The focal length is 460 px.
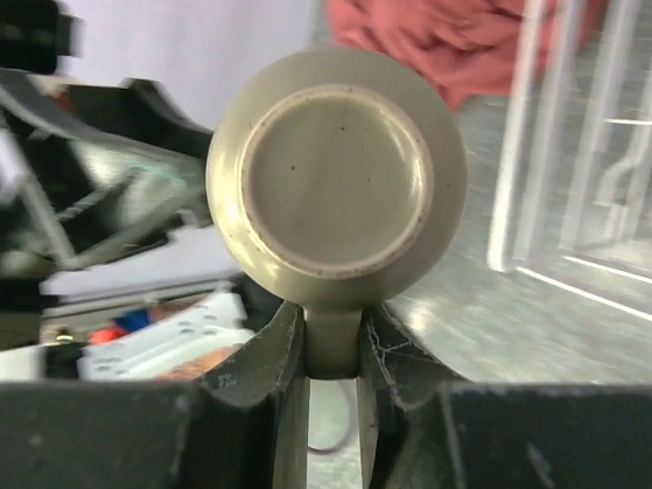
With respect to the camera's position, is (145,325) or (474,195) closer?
(474,195)

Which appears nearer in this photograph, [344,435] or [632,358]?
[632,358]

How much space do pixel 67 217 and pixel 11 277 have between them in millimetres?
122

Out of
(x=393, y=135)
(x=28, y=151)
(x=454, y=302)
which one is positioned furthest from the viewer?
(x=454, y=302)

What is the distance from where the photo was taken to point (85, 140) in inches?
8.10

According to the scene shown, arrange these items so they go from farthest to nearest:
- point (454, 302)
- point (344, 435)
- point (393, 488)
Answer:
point (344, 435)
point (454, 302)
point (393, 488)

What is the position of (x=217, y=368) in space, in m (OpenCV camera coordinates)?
(-0.020, 0.023, 0.084)

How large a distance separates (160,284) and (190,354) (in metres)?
0.404

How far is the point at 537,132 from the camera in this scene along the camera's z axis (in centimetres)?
36.3

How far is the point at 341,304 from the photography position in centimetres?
10.4

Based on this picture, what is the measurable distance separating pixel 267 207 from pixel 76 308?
0.818 metres

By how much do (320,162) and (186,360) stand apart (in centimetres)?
47.2

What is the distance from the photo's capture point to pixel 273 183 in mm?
94

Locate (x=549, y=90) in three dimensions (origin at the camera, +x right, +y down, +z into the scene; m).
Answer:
(0.175, -0.120, 0.349)

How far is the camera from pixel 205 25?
63.0 cm

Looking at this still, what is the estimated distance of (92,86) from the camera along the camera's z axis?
26.5 centimetres

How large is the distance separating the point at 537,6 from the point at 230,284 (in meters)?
0.414

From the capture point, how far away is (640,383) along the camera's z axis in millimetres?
316

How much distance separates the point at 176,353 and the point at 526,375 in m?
0.359

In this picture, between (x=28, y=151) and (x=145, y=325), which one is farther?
(x=145, y=325)

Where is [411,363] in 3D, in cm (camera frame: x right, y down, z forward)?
(1.6, 2.2, 8.5)

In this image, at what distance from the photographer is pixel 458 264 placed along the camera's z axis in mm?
449

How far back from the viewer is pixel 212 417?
0.038 metres
